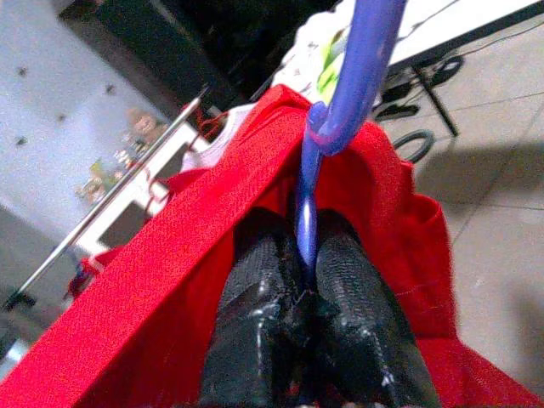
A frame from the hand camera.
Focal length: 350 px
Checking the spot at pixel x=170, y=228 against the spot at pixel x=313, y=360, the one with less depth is the spot at pixel x=313, y=360.
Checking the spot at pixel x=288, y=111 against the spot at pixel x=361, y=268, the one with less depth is the spot at pixel x=361, y=268.
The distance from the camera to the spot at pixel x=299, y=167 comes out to 83 mm.
